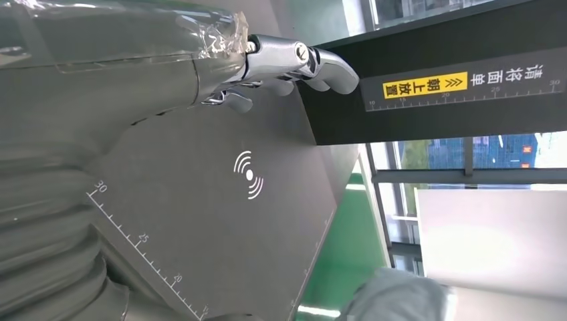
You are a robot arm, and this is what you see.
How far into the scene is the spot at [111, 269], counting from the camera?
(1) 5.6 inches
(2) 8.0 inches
2
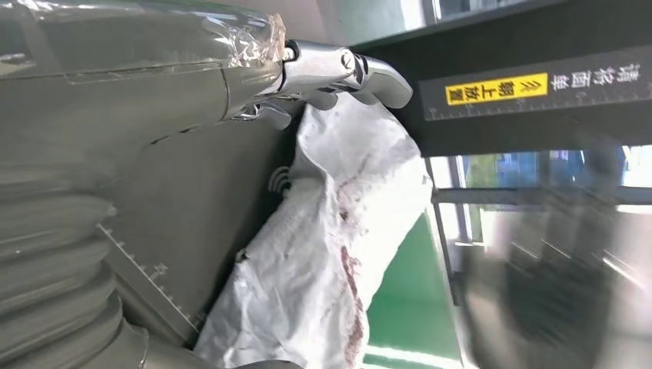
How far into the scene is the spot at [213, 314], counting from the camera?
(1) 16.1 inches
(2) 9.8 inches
2
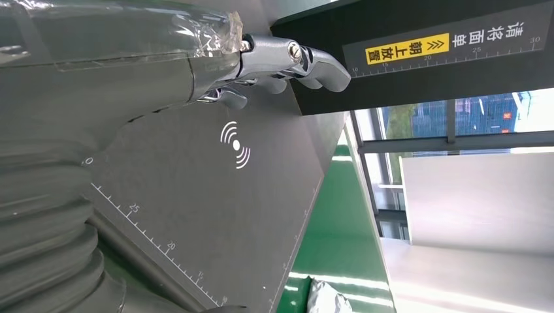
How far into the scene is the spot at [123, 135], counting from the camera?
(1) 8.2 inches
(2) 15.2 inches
1
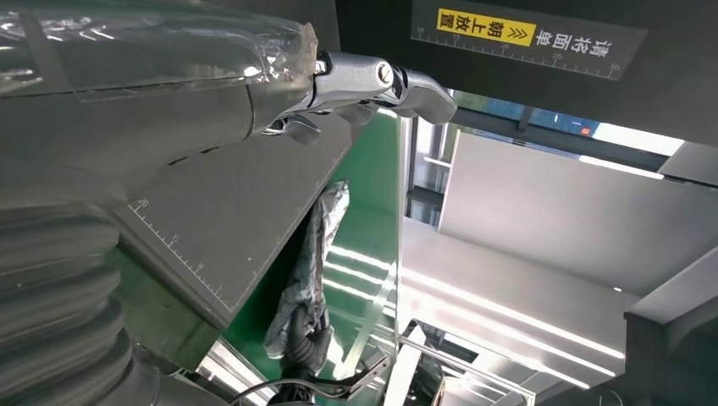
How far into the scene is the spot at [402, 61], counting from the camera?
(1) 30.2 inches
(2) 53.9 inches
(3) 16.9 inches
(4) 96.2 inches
3
